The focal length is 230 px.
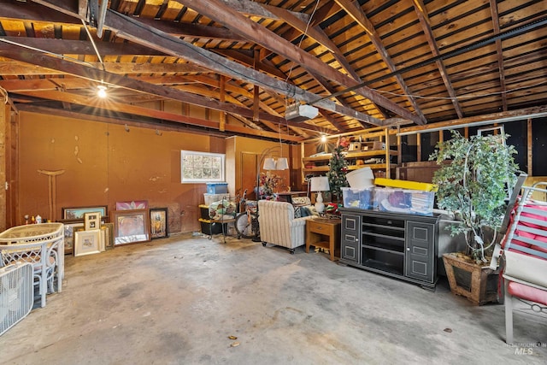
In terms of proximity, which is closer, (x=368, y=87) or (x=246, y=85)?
(x=368, y=87)

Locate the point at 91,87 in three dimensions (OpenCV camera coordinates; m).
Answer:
(-3.27, -1.70, 4.13)

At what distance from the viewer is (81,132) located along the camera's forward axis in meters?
5.05

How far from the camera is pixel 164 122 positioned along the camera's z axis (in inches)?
244

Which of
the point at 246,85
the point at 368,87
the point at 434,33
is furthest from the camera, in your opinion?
the point at 246,85

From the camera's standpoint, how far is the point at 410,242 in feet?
10.4

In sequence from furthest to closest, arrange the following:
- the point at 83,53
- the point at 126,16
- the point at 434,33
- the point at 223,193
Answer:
the point at 223,193 > the point at 434,33 > the point at 83,53 > the point at 126,16

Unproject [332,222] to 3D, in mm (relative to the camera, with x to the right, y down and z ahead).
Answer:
(1084, 744, 4262)

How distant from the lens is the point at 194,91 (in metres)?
5.46

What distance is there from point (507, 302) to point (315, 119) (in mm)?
6089

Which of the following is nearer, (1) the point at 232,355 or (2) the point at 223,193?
(1) the point at 232,355

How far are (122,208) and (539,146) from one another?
8838 millimetres

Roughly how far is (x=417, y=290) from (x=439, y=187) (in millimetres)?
1371

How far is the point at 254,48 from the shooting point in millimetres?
4402

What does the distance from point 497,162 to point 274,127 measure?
6.03 metres

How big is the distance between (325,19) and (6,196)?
580cm

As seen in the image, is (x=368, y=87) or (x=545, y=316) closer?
(x=545, y=316)

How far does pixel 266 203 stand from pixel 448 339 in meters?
3.40

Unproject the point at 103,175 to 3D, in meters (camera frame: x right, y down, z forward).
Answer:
(-3.90, -0.16, 5.29)

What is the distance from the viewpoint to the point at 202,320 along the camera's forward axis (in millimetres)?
2375

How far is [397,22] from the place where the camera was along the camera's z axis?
133 inches

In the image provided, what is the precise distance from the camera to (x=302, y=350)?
1.94 meters

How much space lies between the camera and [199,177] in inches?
268
